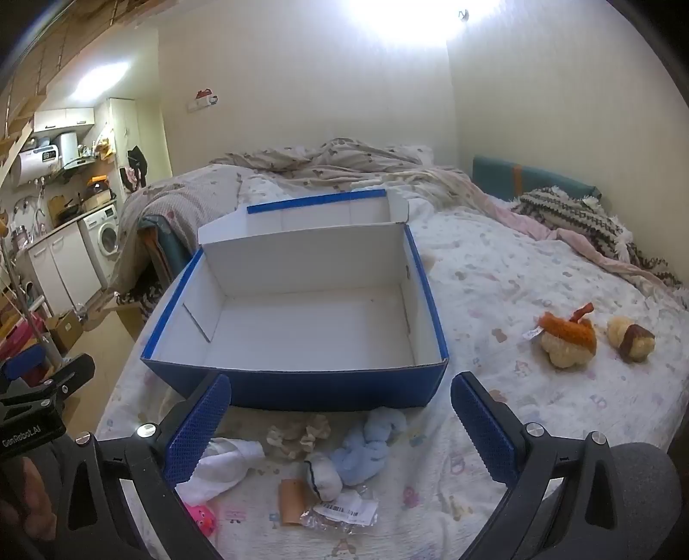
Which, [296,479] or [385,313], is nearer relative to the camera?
[296,479]

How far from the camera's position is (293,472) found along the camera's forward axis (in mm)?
238

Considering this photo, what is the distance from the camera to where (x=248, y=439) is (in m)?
0.274

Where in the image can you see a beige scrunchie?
(297, 435)

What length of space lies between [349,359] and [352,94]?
1.767 m

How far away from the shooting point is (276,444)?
243mm

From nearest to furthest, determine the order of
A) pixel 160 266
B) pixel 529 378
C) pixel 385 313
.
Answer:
pixel 529 378, pixel 385 313, pixel 160 266

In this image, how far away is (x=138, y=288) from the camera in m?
0.728

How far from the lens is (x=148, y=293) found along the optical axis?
2.359 ft

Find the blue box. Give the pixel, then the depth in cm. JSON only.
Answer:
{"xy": [297, 328], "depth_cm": 41.2}

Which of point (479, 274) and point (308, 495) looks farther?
point (479, 274)

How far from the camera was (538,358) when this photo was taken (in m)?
0.304

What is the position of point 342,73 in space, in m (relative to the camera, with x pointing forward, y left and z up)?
(1.295, -0.004, 1.503)

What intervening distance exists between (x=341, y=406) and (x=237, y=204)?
1.019 metres

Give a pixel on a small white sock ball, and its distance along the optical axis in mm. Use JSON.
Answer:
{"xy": [325, 476], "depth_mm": 195}

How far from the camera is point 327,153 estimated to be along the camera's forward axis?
4.745ft

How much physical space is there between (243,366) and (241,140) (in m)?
1.695

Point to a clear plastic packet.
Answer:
(340, 513)

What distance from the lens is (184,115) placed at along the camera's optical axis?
1294mm

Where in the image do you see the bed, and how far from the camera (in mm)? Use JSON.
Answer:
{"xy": [495, 267], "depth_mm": 546}

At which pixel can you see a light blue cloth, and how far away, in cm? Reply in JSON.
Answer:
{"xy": [366, 448], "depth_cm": 22.9}

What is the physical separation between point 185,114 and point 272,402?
203.6 centimetres

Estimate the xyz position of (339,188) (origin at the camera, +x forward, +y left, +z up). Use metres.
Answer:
(1.378, 0.016, 0.609)
